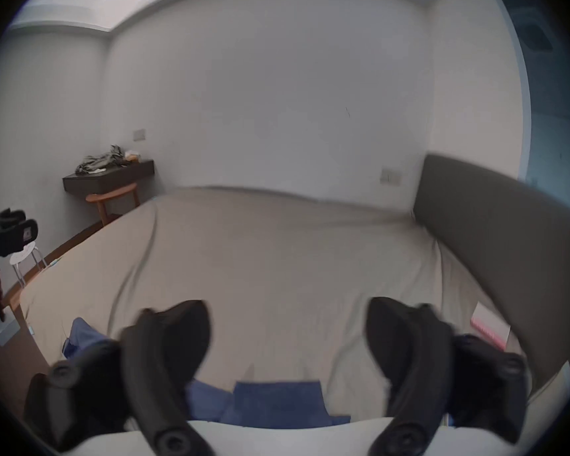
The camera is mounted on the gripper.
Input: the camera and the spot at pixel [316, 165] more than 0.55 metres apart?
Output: Yes.
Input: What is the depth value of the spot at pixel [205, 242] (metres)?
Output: Approximately 0.767 metres.
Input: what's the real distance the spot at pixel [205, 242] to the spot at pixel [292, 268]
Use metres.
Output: Approximately 0.392 metres.
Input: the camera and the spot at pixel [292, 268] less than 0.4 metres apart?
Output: No.
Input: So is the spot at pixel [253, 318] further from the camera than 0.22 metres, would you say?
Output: Yes.
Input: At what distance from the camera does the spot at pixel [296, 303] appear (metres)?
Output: Approximately 0.528 metres.
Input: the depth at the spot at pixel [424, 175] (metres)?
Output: Approximately 1.116 metres.
